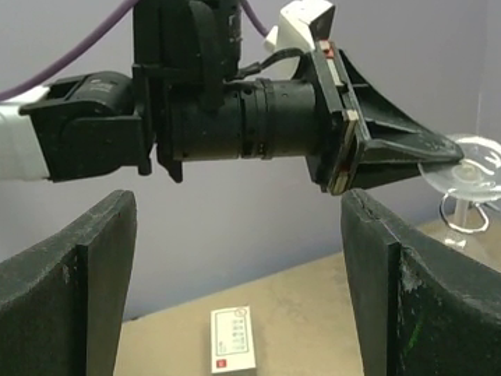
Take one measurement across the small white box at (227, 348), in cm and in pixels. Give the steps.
Actual size ≈ 5.6 cm
Endpoints: (211, 350), (254, 347)
Size in pixels = √((254 − 211)² + (350 − 347)²) = 43 px
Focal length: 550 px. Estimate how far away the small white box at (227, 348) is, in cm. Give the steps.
Distance from the camera = focal length × actual size ÷ size in pixels = 550 × 5.6 ÷ 43 = 71.6 cm
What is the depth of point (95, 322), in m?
0.11
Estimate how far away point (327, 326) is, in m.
0.77
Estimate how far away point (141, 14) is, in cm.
34.5
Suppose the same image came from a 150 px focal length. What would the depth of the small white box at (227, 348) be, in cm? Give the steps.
Distance from the camera = focal length × actual size ÷ size in pixels = 150 × 5.6 ÷ 43 = 19.5 cm
